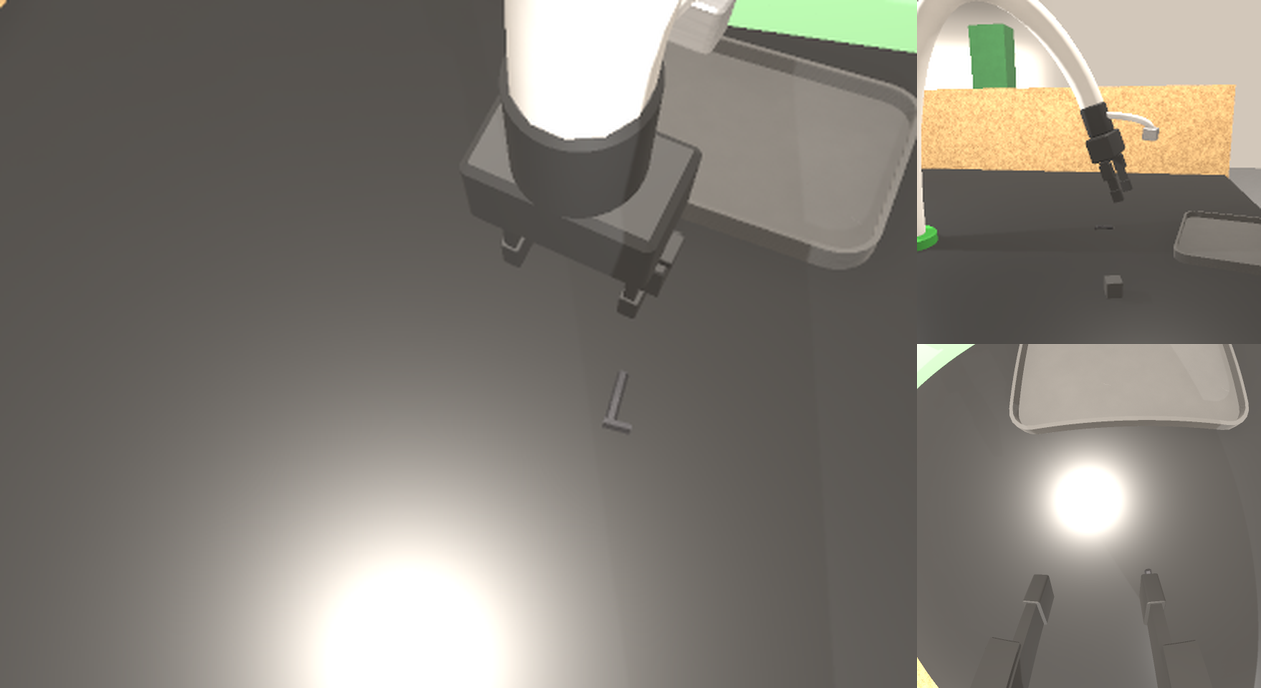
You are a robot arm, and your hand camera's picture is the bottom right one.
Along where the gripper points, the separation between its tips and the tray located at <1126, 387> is 10.7 cm.
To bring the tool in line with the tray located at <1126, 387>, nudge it right.
